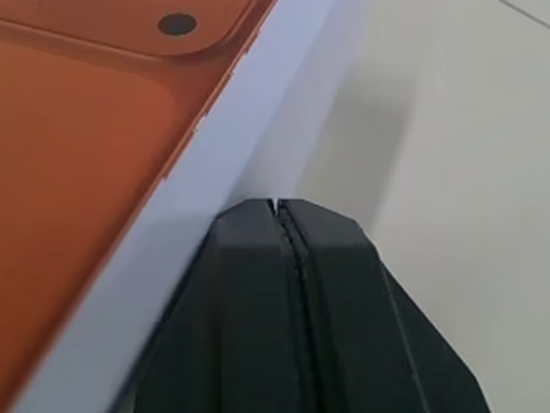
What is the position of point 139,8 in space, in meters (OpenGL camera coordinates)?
(-0.023, 0.034, -0.119)

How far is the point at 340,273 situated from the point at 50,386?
0.105 feet

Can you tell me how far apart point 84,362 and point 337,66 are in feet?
0.268

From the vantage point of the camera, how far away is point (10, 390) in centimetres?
7.3

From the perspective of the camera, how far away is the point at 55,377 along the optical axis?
7.4 cm

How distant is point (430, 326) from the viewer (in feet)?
0.236

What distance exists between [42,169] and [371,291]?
0.047m

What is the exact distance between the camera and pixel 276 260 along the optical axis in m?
0.074

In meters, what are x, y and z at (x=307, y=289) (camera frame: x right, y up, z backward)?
(0.003, -0.008, -0.072)

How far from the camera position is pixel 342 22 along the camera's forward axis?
0.134 metres

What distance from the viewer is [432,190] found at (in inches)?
7.24

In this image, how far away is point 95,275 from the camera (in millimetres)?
82

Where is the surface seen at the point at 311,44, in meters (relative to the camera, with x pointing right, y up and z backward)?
(0.006, 0.026, -0.117)

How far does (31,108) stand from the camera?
0.333 ft

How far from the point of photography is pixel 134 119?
0.101m

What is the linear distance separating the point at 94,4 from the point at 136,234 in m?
0.052

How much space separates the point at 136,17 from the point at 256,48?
0.022 metres

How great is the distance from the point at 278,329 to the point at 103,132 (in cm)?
4.5
